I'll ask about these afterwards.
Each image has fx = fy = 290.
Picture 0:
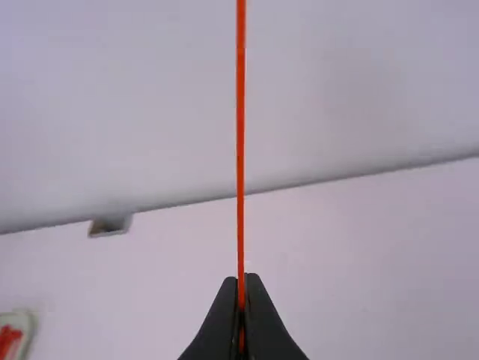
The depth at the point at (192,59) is 274 mm.
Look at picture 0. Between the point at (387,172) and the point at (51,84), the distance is 398 mm.
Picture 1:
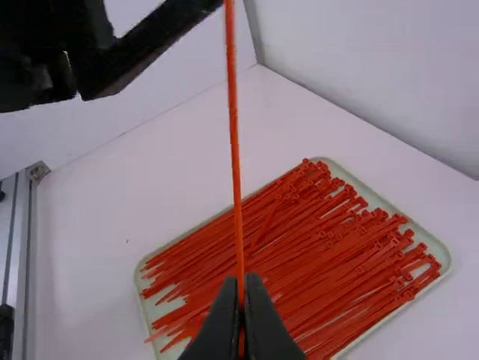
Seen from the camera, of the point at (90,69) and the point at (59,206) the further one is the point at (59,206).
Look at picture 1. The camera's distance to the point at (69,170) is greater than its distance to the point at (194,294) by 302 mm.
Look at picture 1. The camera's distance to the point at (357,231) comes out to 406 mm.
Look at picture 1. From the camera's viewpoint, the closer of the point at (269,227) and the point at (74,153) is the point at (269,227).
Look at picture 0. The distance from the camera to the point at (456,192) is 335 mm.
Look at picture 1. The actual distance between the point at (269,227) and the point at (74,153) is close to 556 mm.
